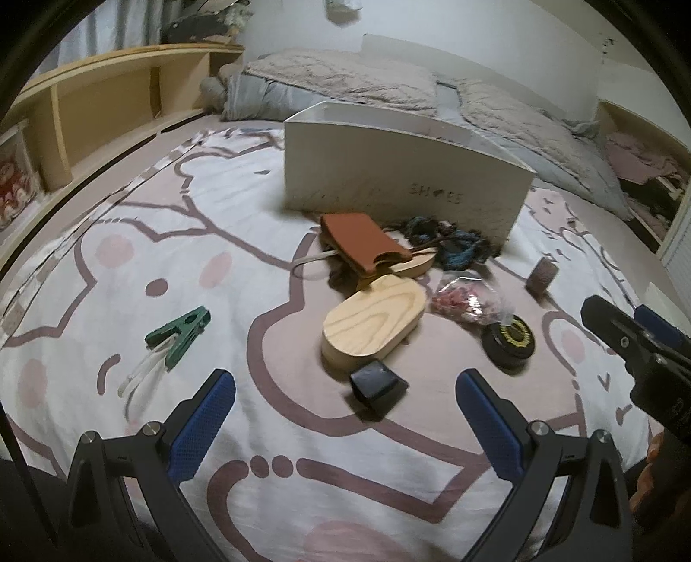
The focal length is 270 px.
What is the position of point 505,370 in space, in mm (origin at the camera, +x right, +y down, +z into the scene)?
(126, 58, 174)

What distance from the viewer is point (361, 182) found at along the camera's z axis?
0.28 meters

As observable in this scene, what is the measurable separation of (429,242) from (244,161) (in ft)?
1.16

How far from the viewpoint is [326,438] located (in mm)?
133

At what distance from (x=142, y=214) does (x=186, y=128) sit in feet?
1.93

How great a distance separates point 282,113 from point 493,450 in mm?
889

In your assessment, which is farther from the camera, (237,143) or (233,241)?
(237,143)

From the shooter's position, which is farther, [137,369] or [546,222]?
[546,222]

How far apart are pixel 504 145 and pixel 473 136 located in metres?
0.49

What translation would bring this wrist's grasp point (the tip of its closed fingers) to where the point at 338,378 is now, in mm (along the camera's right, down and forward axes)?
(-2, 17, 30)

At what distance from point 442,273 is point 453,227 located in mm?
47

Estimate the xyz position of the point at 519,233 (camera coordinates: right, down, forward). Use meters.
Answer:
(0.274, -0.097, 0.339)

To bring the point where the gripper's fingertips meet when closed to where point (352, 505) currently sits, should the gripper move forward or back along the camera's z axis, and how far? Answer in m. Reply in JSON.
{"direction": "back", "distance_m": 0.023}

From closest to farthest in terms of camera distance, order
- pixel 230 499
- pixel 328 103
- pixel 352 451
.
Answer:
pixel 230 499 → pixel 352 451 → pixel 328 103

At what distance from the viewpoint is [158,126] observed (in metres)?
0.52

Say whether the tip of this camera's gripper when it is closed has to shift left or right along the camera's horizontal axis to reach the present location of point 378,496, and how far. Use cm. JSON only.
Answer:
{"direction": "right", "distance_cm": 1.9}

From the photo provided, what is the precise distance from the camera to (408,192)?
0.28m

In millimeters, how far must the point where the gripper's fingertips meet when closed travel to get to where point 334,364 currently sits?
34

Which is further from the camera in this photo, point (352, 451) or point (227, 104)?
point (227, 104)

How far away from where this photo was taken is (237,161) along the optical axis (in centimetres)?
39.5

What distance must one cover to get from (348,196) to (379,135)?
0.272 ft

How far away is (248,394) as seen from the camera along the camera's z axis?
0.14 m

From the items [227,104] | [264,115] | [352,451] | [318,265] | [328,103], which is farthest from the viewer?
[264,115]

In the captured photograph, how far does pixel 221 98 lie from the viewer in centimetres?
65.3

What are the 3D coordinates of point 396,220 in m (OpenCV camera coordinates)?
(0.064, -0.090, 0.304)

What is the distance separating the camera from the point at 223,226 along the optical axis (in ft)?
0.85

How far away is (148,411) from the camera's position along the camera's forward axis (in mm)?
117
